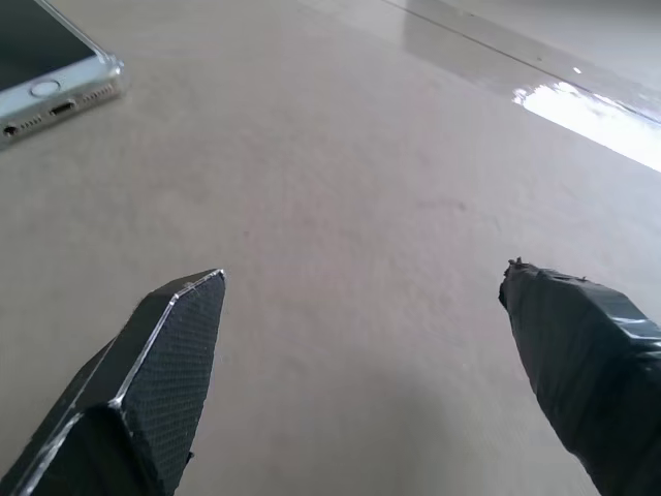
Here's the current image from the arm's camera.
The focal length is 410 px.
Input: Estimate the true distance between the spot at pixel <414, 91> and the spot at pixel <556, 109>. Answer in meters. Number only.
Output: 0.068
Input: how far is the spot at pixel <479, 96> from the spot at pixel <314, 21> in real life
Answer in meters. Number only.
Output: 0.102
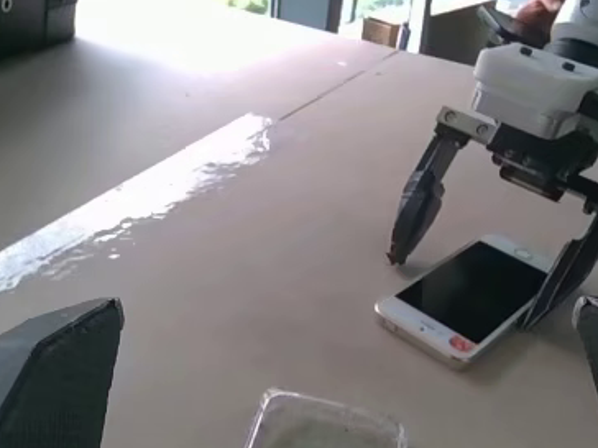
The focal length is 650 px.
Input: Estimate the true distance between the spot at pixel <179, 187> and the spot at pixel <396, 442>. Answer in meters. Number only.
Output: 0.210
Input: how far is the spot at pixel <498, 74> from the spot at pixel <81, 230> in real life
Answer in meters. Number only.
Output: 0.210
